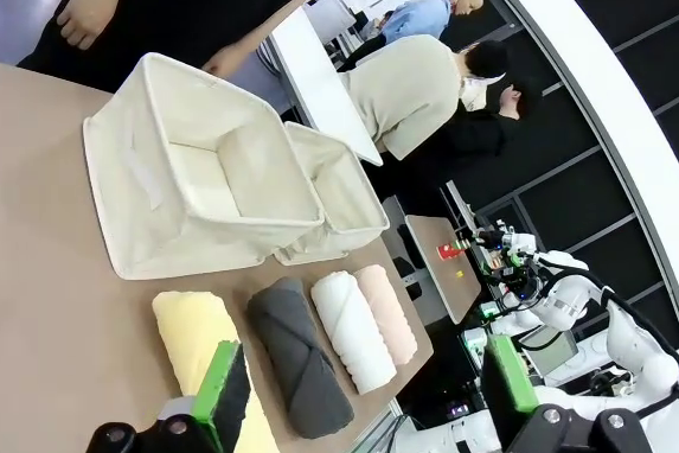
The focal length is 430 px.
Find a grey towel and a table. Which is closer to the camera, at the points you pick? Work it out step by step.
Grey towel: at (299, 353), depth ≈ 52.3 cm
Table: at (52, 331), depth ≈ 30.7 cm
Compare the depths: 30.7 < 52.3
Closer to the camera: table
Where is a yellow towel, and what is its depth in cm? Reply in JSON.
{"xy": [196, 331], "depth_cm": 39.8}
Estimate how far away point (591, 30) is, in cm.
351.6
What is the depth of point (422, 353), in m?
1.072
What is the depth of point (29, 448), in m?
0.230
